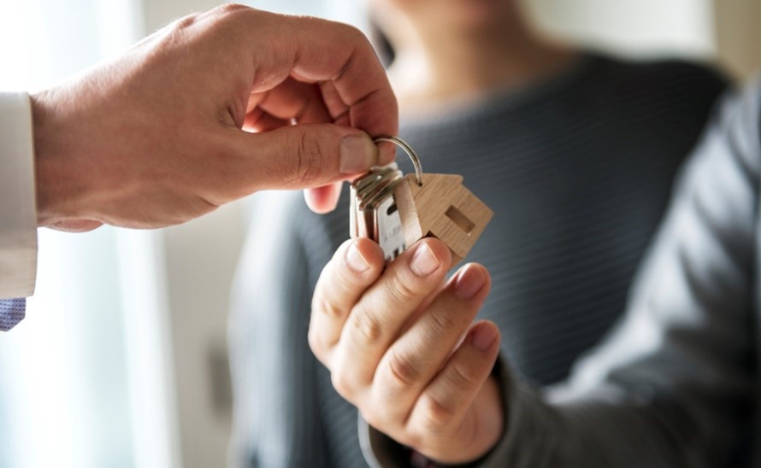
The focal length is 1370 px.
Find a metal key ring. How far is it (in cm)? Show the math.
Position in the image: (409, 154)
Edge pixels: (385, 135), (421, 186)
Apparent size = √((421 − 385)² + (186 − 135)²) = 62 px
Real size ≈ 2.4 cm
Distance from the camera = focal length × real size ÷ apparent size = 1370 × 2.4 ÷ 62 = 53.0 cm
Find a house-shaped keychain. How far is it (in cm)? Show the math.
Position in the image: (441, 212)
Edge pixels: (394, 187), (480, 232)
Apparent size = √((480 − 394)² + (232 − 187)²) = 97 px
Real size ≈ 3.7 cm
Distance from the camera = focal length × real size ÷ apparent size = 1370 × 3.7 ÷ 97 = 52.3 cm
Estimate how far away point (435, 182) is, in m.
0.53
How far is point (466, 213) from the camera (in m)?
0.53
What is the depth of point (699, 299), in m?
0.79
